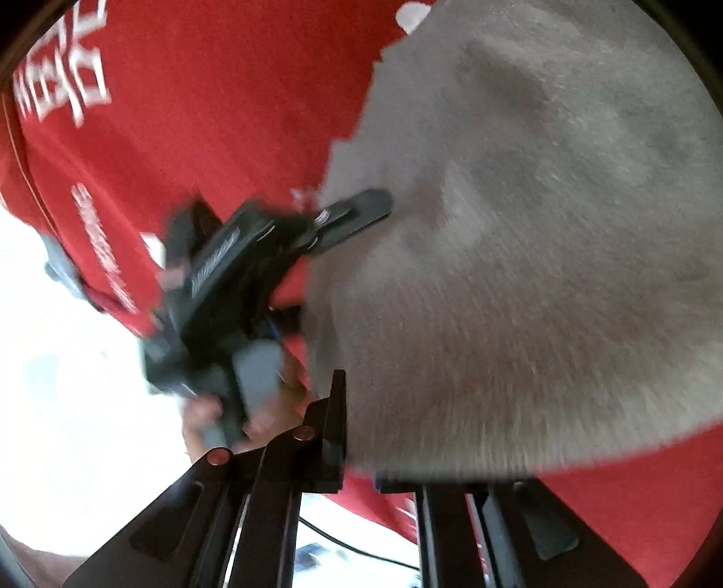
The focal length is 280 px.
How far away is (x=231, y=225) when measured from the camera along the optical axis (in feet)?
0.33

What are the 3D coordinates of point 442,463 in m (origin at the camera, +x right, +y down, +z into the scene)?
(0.025, 0.045, 0.066)

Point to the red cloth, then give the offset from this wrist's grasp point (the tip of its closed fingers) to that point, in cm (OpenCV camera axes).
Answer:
(204, 113), offset (-13.5, -20.7, 4.6)

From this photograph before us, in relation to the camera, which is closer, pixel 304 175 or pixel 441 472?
pixel 441 472

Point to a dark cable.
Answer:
(361, 552)

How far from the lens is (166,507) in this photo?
0.05 m

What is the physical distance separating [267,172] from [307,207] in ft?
0.27

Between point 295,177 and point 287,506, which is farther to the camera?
point 295,177

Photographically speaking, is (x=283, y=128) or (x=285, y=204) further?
(x=285, y=204)

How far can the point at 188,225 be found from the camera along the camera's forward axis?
158mm

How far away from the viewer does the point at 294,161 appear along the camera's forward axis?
251mm

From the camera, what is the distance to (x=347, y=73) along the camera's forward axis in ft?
0.56

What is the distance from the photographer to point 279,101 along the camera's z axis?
0.18 meters

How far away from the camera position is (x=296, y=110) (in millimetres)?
194

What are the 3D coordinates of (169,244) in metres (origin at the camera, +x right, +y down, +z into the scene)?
(-0.120, -0.040, 0.148)

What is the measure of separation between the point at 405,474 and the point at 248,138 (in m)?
0.27

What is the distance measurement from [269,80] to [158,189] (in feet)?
0.75

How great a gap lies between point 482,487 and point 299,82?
0.27m

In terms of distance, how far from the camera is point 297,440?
0.07 meters
